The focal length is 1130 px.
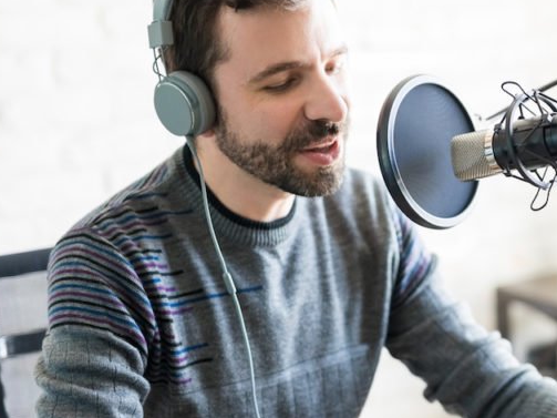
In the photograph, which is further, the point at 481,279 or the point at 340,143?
the point at 481,279

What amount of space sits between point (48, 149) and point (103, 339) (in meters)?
1.00

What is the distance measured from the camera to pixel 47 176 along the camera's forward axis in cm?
216

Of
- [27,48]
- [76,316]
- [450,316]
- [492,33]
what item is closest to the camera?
[76,316]

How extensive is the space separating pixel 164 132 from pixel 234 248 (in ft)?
2.90

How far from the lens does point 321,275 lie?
1475 mm

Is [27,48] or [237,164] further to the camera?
[27,48]

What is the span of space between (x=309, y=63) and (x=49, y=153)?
0.94 metres

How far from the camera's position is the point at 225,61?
135 centimetres

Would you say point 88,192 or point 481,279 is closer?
point 88,192

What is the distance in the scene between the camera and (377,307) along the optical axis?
58.9 inches

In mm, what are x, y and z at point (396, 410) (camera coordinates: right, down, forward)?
(265, 453, 2513)

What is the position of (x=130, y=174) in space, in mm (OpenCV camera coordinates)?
(-287, -66, 2240)

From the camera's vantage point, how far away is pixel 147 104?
7.32 ft

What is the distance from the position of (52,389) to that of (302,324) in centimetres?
38

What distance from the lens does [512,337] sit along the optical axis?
263 centimetres

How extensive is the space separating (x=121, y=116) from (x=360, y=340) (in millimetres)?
896

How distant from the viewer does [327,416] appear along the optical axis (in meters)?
1.46

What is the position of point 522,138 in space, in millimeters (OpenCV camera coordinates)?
(205, -60, 941)

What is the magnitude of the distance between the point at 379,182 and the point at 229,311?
1.12 feet

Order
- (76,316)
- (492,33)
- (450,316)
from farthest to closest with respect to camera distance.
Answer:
(492,33) → (450,316) → (76,316)

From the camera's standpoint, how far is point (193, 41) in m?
1.37

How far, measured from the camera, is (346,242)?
151 cm
